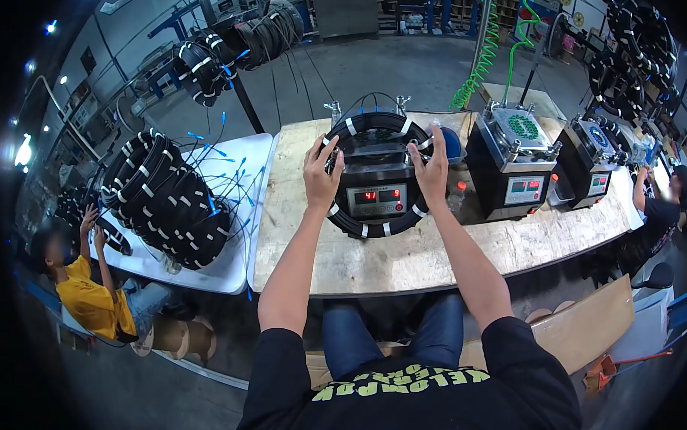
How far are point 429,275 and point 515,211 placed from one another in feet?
1.233

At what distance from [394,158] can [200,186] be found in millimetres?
618

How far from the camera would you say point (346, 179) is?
1.888 feet

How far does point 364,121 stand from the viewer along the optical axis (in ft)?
1.541

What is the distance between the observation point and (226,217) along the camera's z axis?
799 mm

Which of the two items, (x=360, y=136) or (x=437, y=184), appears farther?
(x=360, y=136)

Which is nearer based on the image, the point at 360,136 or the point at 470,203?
the point at 360,136

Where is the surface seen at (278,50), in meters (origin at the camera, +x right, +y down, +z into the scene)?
(-0.311, -0.717, 0.808)

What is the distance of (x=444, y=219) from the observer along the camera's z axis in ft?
1.449

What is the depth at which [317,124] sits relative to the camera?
3.215 feet

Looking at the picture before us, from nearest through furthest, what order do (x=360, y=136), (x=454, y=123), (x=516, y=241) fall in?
(x=360, y=136) < (x=516, y=241) < (x=454, y=123)

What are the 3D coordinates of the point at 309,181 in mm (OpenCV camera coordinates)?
(-76, -71, 498)

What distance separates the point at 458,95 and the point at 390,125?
0.626 metres

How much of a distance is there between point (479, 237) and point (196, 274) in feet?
3.358

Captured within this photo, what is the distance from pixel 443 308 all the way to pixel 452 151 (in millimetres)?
531

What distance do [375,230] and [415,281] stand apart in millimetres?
199

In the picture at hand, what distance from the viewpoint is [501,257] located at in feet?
1.940

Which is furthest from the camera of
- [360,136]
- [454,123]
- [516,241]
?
[454,123]

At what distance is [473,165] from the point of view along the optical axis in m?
0.684

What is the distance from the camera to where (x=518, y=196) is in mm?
536

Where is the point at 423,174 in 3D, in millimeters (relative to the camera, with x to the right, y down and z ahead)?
(172, -86, 472)

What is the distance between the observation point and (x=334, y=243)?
2.319 feet

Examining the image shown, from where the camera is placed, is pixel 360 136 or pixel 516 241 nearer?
pixel 360 136
